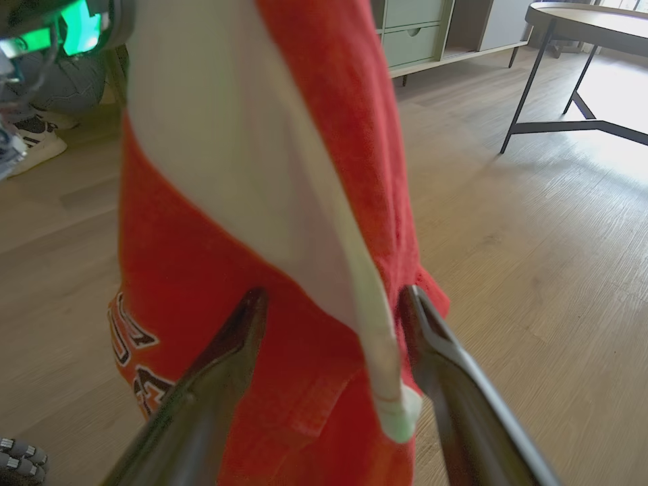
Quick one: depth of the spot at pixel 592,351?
656 millimeters.

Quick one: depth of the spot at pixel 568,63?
2225 millimeters.

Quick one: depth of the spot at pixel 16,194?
1034 millimeters.

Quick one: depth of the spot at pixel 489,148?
1308 millimeters.

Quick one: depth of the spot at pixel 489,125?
1475 millimeters.

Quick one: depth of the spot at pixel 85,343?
660 millimeters.

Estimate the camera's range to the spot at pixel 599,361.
640 millimeters.

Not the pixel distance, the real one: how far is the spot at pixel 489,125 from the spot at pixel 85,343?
1631 millimeters.

